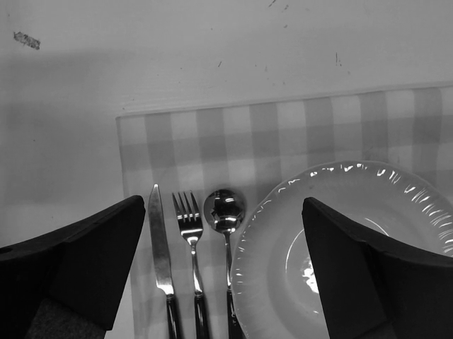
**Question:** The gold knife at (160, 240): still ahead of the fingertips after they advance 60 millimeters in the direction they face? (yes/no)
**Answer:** No

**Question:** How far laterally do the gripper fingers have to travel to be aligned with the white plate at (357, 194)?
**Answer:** Right: 116 millimeters

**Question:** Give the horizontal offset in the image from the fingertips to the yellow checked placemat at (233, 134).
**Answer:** Right: 6 millimeters

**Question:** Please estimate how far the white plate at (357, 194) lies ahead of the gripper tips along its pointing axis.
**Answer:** 59 millimeters

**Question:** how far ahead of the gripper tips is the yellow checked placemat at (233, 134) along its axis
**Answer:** 113 millimeters

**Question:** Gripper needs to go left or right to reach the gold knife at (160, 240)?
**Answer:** Left

